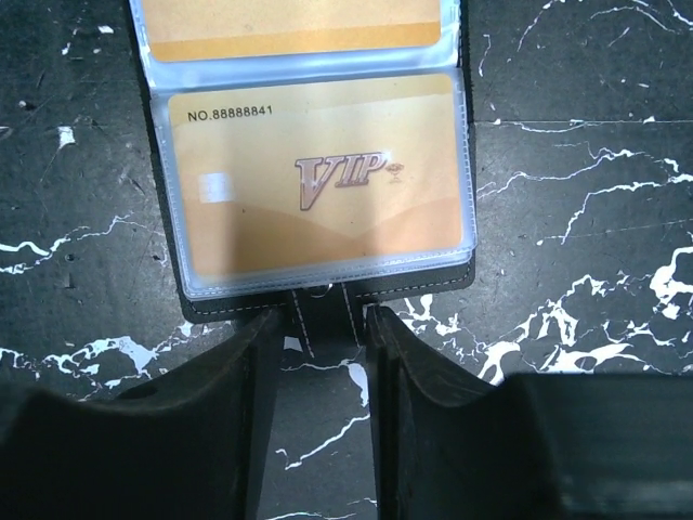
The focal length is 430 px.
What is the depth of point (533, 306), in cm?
16.5
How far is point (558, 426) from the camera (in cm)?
3.1
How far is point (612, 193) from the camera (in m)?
0.159
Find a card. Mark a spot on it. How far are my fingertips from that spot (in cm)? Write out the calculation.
Where the fingertips would meet: at (324, 312), depth ≈ 14.9 cm
Card: at (314, 173), depth ≈ 13.4 cm
Forward = object depth - fingertip depth = 13.4 - 14.9 = -1.5 cm
Right of the fingertips ≈ -0.2 cm
Down from the fingertips ≈ -4.5 cm
Distance = √(forward² + right² + down²) = √((-1.5)² + (-0.2)² + (-4.5)²) = 4.7 cm
